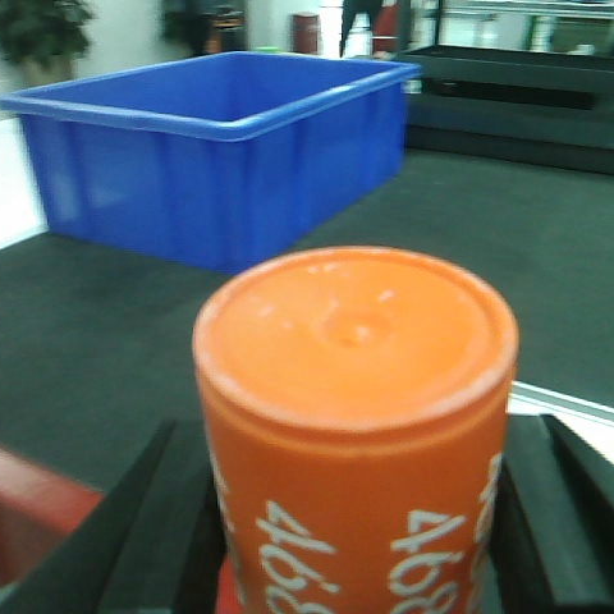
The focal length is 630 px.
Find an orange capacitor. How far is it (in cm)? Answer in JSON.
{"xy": [356, 365], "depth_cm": 8.3}
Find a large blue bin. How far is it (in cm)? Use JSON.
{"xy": [205, 160], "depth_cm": 65.4}
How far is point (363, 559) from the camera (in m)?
0.082
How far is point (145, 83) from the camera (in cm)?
94.4
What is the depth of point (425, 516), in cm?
8.0
